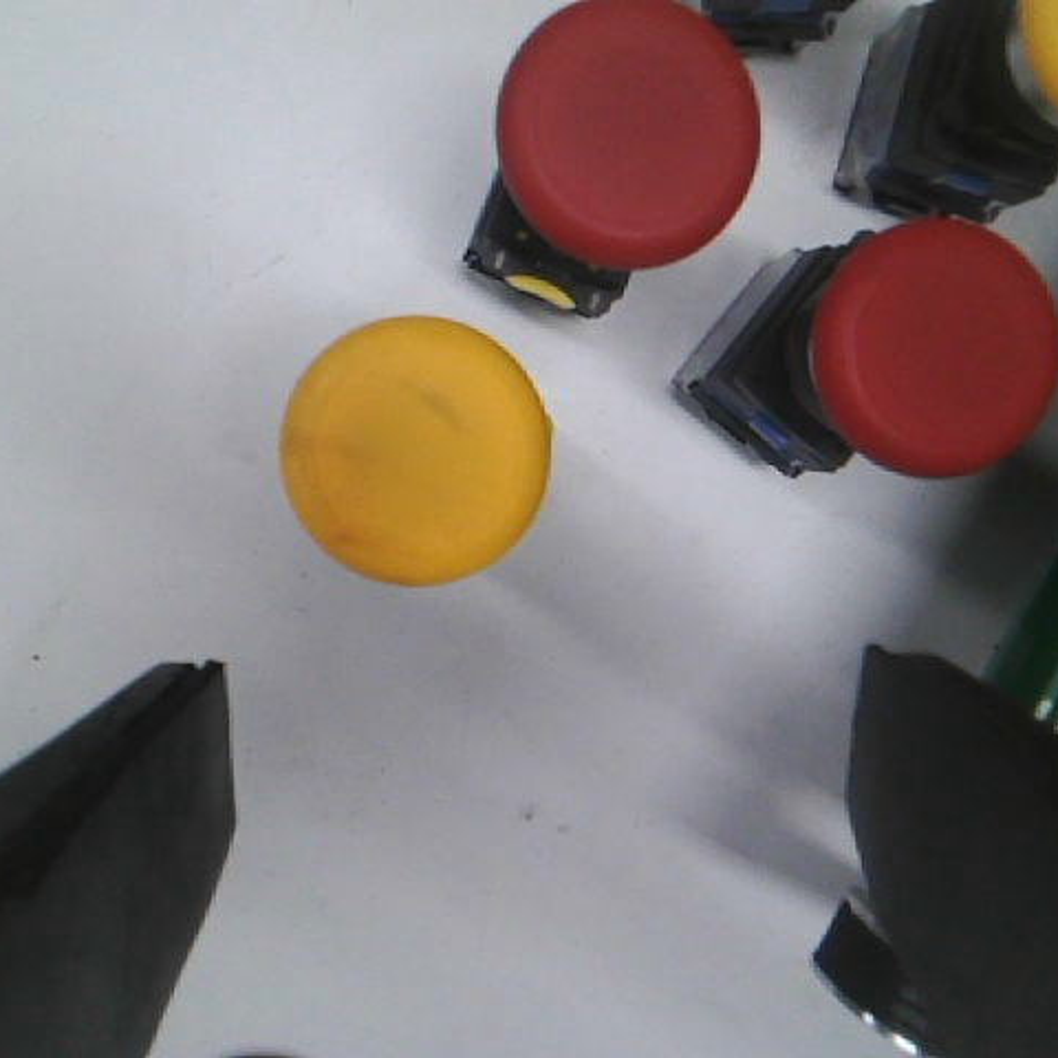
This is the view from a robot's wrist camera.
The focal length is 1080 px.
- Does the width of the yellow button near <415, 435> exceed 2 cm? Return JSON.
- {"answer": true}
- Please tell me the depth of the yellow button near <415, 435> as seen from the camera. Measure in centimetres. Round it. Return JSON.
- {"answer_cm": 15}
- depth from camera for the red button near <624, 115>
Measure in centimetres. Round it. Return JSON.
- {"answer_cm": 15}
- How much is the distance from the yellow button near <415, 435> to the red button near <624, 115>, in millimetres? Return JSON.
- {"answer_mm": 54}
